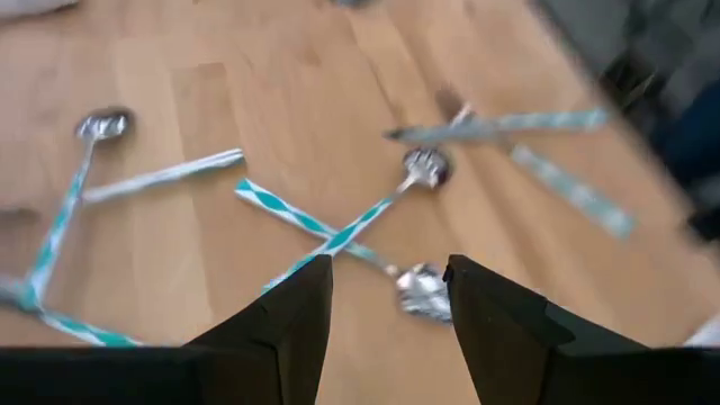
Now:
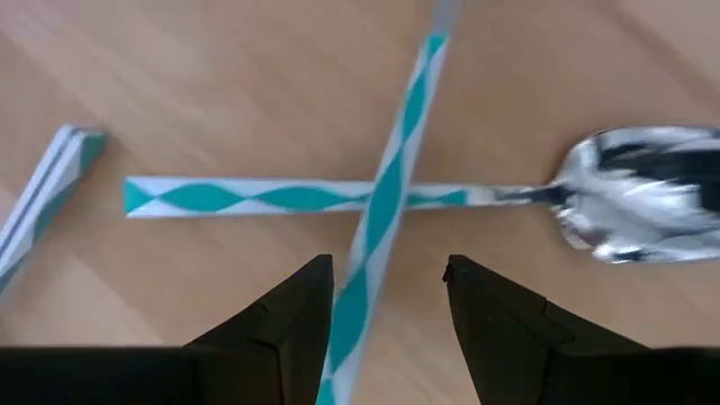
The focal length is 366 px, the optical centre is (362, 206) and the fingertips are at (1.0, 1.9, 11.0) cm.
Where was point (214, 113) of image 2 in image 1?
[293, 177]
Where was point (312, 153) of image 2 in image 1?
[319, 208]
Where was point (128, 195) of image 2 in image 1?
[241, 182]
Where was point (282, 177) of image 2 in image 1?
[303, 210]
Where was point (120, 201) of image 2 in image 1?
[236, 184]
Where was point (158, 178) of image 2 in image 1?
[256, 184]
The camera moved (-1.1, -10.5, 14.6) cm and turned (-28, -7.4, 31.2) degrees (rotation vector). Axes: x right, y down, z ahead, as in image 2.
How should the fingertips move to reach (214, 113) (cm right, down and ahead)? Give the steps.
Same point in image 1: (293, 177)
Lens distortion: small
With the camera's turn undone = (293, 177) rotated by (28, 7.4, -31.2) degrees = (275, 21)
Parallax in y = 21 - 113 = -92 px
Pixels from centre = 21 - 206 = -185 px
Depth = (focal length * move down - pixels from centre * move ahead) / parallax = (366 * (-10.5) - (-185) * 14.6) / (-92) = (-3843 - (-2701)) / (-92) = -1142 / (-92) = 12.4 cm
Right of the camera = (x - centre x) * depth / focal length = (214 - 362) * 12.4 / 366 = -5.0 cm
Down from the camera = (y - centre y) * depth / focal length = (113 - 206) * 12.4 / 366 = -3.2 cm
Offset = (right, down, depth) - fingertips = (-5.0, -3.2, 12.4) - (1.0, 1.9, 11.0) = (-6.0, -5.1, 1.4) cm
Between the fingers? no
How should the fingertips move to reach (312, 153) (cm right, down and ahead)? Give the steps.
Same point in image 1: (319, 208)
Lens distortion: small
With the camera's turn undone = (319, 208) rotated by (28, 7.4, -31.2) degrees = (319, 37)
Parallax in y = 37 - 153 = -116 px
Pixels from centre = 37 - 206 = -169 px
Depth = (focal length * move down - pixels from centre * move ahead) / parallax = (366 * (-10.5) - (-169) * 14.6) / (-116) = (-3843 - (-2467.4)) / (-116) = -1375.6 / (-116) = 11.9 cm
Right of the camera = (x - centre x) * depth / focal length = (312 - 362) * 11.9 / 366 = -1.6 cm
Down from the camera = (y - centre y) * depth / focal length = (153 - 206) * 11.9 / 366 = -1.7 cm
Offset = (right, down, depth) - fingertips = (-1.6, -1.7, 11.9) - (1.0, 1.9, 11.0) = (-2.6, -3.6, 0.9) cm
Between the fingers? no
